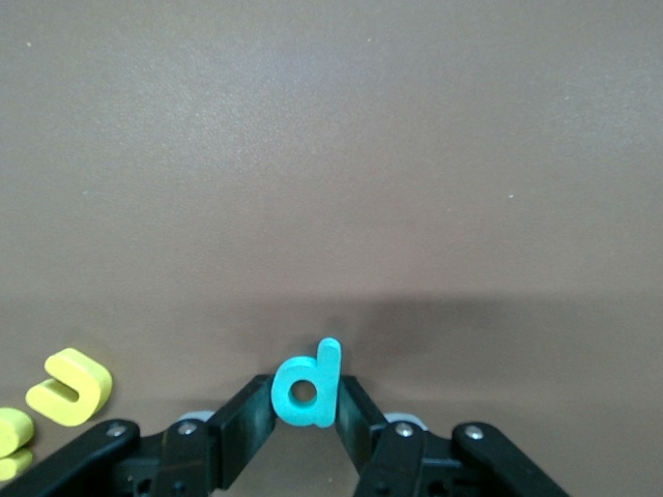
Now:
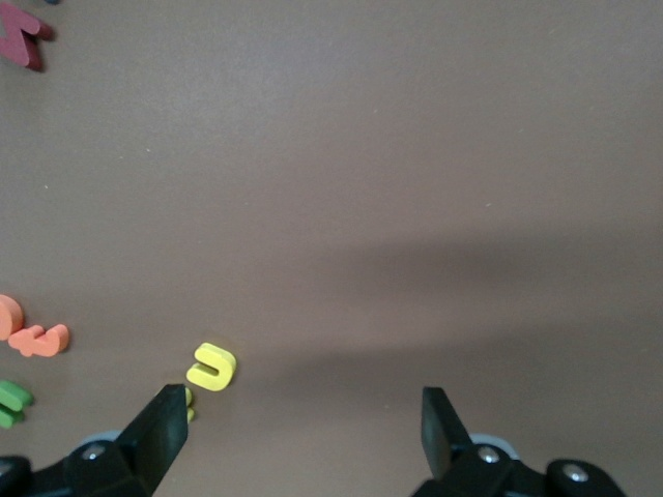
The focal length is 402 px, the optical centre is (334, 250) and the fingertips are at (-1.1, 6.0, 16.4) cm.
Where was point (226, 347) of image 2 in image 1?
[100, 357]
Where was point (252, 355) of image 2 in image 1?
[138, 376]
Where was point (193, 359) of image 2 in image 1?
[44, 372]
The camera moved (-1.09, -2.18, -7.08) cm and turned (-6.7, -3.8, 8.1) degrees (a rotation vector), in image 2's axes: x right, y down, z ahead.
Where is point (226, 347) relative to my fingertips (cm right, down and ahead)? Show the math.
In image 1: (100, 357)
Lens distortion: small
Corrected for the turn = (100, 357) rotated by (6.7, 3.8, -8.1) degrees = (153, 333)
Parallax in x = 153 − 226 = -73 px
Pixels from centre = 153 − 334 = -181 px
Depth = (focal length × move right − pixels from centre × move ahead) / parallax = (402 × (-1.09) − (-181) × (-7.08)) / (-73) = (-438.18 − 1281.48) / (-73) = -1719.66 / (-73) = 23.6 cm
Right of the camera = (x − centre x) × depth / focal length = (226 − 334) × 23.6 / 402 = -6.3 cm
Down from the camera = (y − centre y) × depth / focal length = (347 − 250) × 23.6 / 402 = 5.7 cm
Offset = (right, down, depth) − fingertips = (-6.3, 5.7, 23.6) − (-1.1, 6.0, 16.4) = (-5.2, -0.3, 7.2) cm
Would closing now pinch that exact spot? no
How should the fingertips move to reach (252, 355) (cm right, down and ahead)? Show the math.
In image 1: (138, 376)
Lens distortion: small
Corrected for the turn = (138, 376) rotated by (6.7, 3.8, -8.1) degrees = (191, 346)
Parallax in x = 191 − 252 = -61 px
Pixels from centre = 191 − 334 = -143 px
Depth = (focal length × move right − pixels from centre × move ahead) / parallax = (402 × (-1.09) − (-143) × (-7.08)) / (-61) = (-438.18 − 1012.44) / (-61) = -1450.62 / (-61) = 23.8 cm
Right of the camera = (x − centre x) × depth / focal length = (252 − 334) × 23.8 / 402 = -4.9 cm
Down from the camera = (y − centre y) × depth / focal length = (355 − 250) × 23.8 / 402 = 6.2 cm
Offset = (right, down, depth) − fingertips = (-4.9, 6.2, 23.8) − (-1.1, 6.0, 16.4) = (-3.8, 0.2, 7.4) cm
Would closing now pinch that exact spot? no
